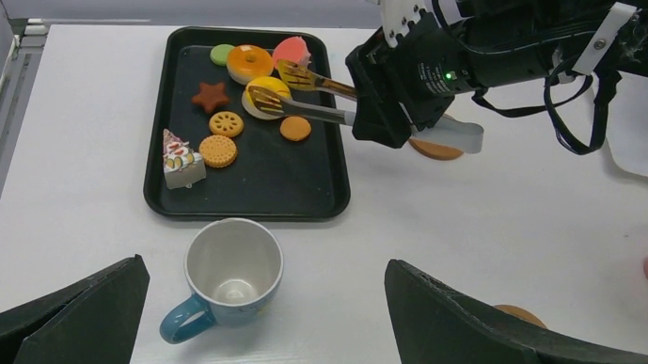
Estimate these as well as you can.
Quick one, camera's view: which side of the blue cup is farther from the gripper, left or right?
Answer: left
Suppose the blue cup was the goal and the gripper had been traveling to the right as the camera sees it. Has it stopped short or overshot?
Answer: overshot
